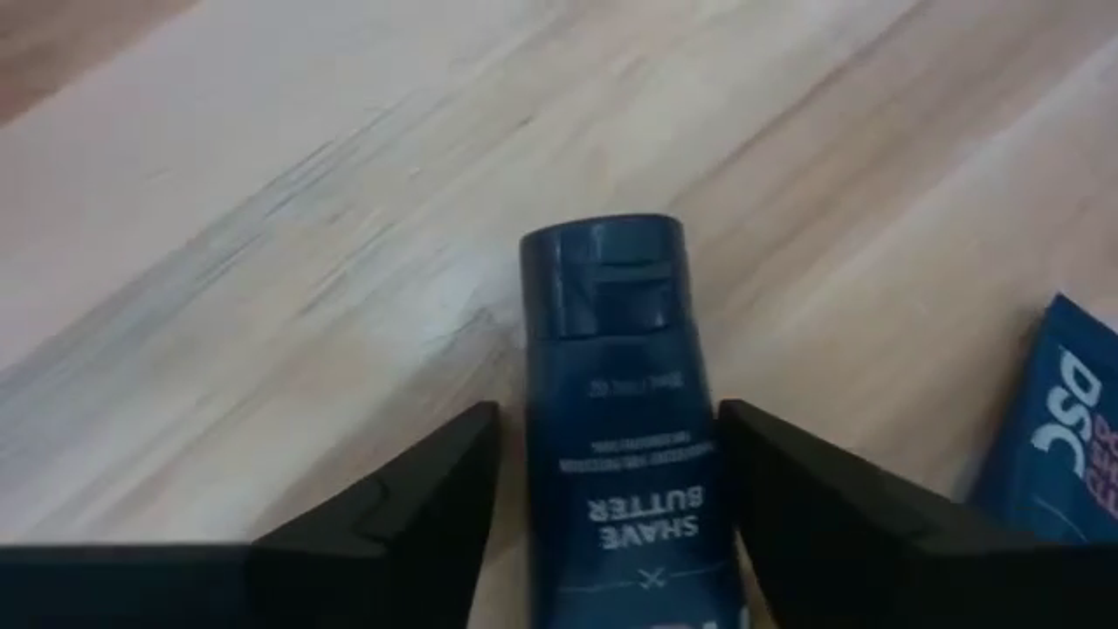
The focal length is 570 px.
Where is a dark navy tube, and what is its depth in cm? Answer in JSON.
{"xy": [634, 558], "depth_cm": 7.9}
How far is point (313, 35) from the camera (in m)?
0.113
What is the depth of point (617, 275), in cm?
8.4
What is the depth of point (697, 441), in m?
0.085
